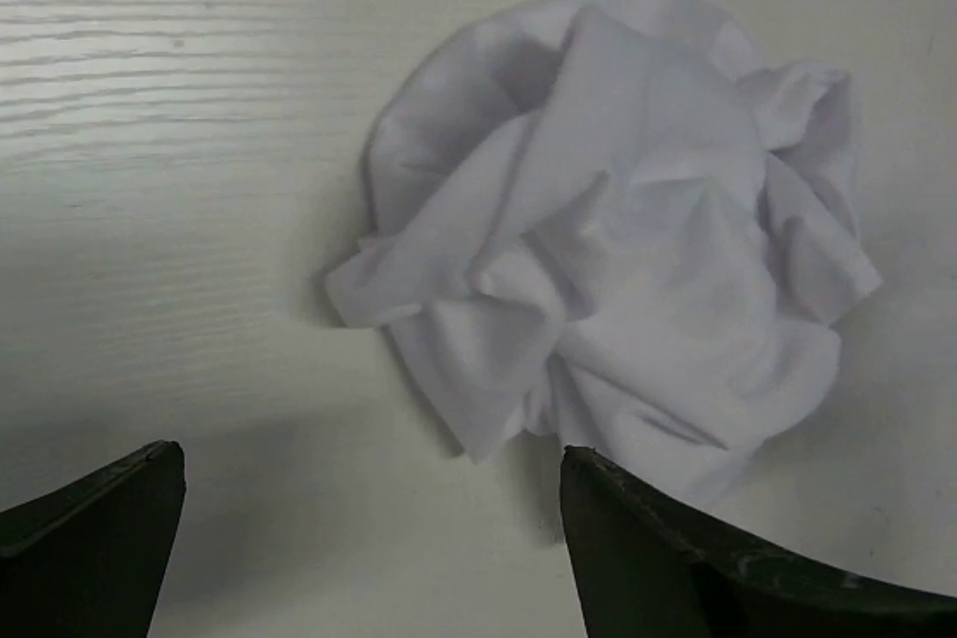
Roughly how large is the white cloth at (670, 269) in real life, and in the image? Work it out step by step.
True size ≈ 18.6 cm
Edges: (377, 123), (837, 353)
Size in pixels = √((837 − 377)² + (353 − 123)²) = 514 px
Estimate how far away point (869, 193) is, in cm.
36.7
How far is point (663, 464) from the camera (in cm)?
24.0
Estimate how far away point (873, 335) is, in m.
0.41
